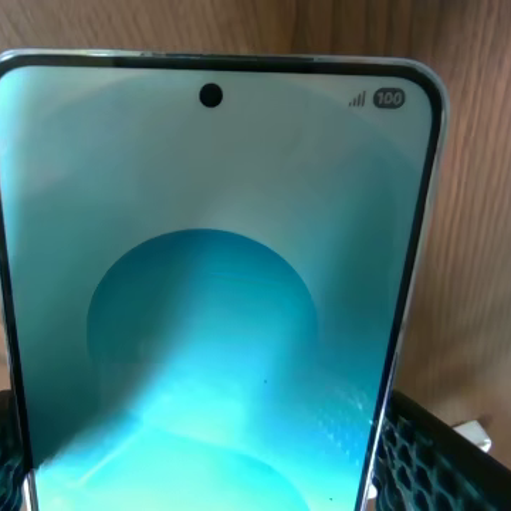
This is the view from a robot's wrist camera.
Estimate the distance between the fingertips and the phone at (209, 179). ~5.1 centimetres
